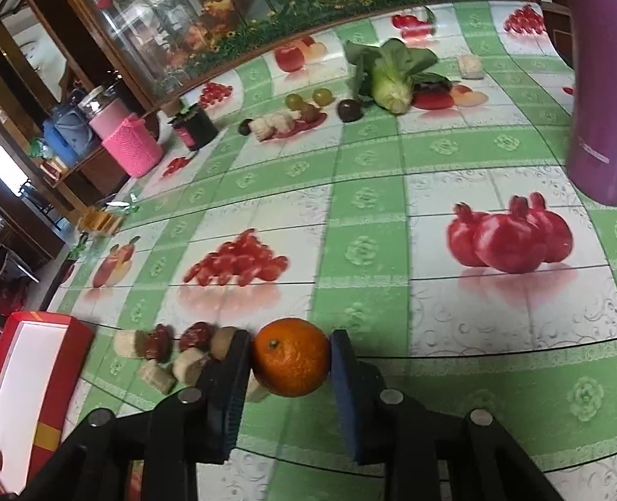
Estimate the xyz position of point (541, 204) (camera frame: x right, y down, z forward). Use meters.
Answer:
(0.157, -0.033, 0.158)

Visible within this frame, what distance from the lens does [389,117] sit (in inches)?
11.32

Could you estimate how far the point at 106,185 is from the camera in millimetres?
1450

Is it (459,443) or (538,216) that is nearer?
(459,443)

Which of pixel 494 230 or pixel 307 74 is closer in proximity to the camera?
pixel 494 230

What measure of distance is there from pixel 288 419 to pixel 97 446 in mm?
106

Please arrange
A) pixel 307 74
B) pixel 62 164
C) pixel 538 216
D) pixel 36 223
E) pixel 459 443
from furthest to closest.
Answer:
pixel 36 223 > pixel 62 164 > pixel 307 74 > pixel 538 216 > pixel 459 443

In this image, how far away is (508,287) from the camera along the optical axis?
138mm

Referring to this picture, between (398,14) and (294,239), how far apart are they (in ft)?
1.307

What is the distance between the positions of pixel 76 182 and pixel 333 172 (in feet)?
7.158

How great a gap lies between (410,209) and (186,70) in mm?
1364

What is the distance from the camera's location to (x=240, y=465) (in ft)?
0.414

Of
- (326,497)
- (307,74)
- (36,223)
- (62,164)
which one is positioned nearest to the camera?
(326,497)

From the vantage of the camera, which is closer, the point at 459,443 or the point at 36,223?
the point at 459,443

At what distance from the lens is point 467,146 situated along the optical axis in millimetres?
218

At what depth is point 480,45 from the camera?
1.047ft

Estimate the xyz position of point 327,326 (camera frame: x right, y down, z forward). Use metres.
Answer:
(0.011, 0.042, 0.166)

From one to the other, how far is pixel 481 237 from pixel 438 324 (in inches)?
2.48

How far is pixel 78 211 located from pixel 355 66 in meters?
2.294

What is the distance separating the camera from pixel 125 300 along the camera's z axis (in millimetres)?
256

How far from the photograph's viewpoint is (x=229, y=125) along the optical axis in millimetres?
449

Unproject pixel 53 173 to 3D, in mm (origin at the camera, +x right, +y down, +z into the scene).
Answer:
(-1663, -542, 1433)

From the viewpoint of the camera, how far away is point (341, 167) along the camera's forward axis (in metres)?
0.254
